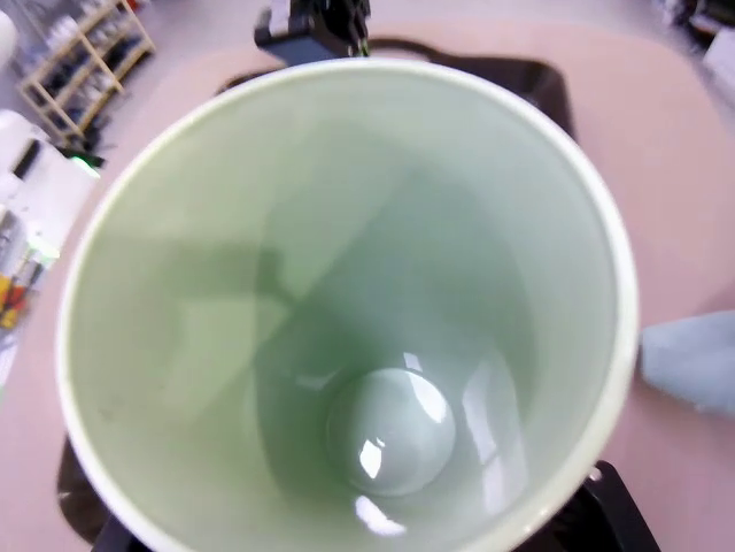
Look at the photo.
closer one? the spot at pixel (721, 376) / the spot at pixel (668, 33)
The spot at pixel (721, 376).
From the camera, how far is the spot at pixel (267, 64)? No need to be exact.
375 millimetres.
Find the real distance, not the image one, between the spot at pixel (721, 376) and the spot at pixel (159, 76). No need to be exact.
3009 millimetres.
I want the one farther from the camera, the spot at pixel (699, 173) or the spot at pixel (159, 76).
The spot at pixel (159, 76).
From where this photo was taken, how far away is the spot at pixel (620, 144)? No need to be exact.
245 millimetres.
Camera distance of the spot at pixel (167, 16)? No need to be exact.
2915 millimetres.
